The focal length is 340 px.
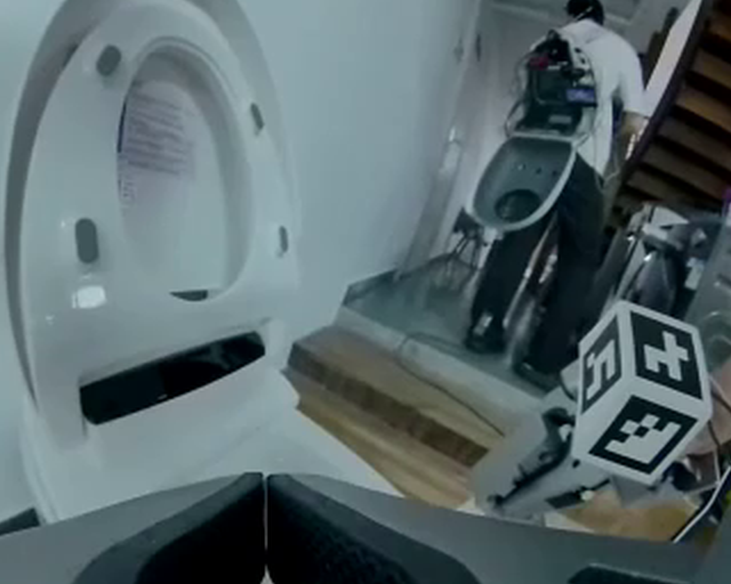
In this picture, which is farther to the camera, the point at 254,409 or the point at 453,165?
the point at 453,165

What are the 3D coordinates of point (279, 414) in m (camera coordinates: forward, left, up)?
(0.531, 0.132, -0.201)

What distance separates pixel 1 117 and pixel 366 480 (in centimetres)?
68.5

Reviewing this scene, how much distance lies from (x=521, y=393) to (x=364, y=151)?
3.524 feet

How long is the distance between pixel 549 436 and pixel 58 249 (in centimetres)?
42.7

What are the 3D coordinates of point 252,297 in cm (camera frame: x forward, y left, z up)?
(44.7, 15.0, -0.7)

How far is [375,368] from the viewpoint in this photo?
1.316 meters

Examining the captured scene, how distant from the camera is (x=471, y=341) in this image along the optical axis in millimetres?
1664

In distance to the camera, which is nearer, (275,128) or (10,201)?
(10,201)

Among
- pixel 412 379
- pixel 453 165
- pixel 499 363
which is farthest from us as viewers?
pixel 453 165

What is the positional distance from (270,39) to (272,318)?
546 mm

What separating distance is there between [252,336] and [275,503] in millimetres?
444

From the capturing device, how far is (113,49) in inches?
8.92

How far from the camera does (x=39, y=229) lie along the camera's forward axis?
7.18 inches

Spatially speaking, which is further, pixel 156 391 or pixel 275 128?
pixel 275 128

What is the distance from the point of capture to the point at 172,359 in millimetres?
360

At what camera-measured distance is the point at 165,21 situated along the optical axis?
0.967 ft

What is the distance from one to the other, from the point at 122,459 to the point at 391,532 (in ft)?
1.137

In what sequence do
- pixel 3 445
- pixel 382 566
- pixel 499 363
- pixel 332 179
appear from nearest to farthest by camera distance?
pixel 382 566, pixel 3 445, pixel 332 179, pixel 499 363

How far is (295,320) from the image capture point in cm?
119.0

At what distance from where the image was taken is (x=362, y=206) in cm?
135.5

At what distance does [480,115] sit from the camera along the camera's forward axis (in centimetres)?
320.2

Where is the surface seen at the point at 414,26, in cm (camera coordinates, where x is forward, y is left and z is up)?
(120.0, -24.7, 101.3)
